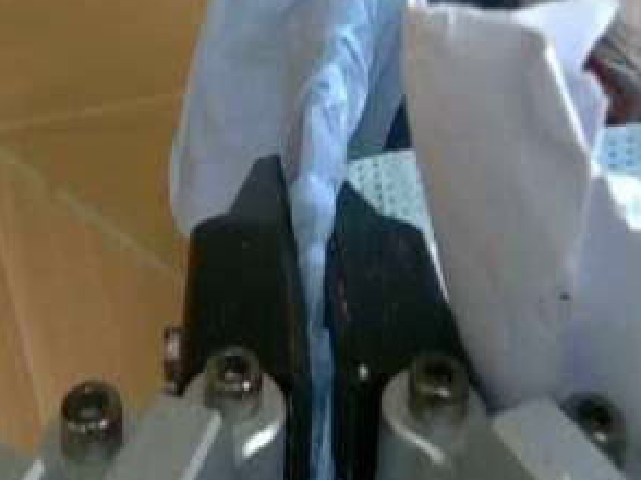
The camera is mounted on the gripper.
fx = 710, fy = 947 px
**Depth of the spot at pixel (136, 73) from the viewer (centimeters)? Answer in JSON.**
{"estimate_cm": 40.0}

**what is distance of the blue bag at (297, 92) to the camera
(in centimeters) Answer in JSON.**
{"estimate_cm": 12.2}

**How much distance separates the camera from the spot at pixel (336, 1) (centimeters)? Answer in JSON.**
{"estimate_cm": 11.9}

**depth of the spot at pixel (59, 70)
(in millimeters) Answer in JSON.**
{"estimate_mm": 376}

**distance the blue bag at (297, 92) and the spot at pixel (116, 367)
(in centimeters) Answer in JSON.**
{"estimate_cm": 24.2}

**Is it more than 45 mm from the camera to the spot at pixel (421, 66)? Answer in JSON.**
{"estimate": true}

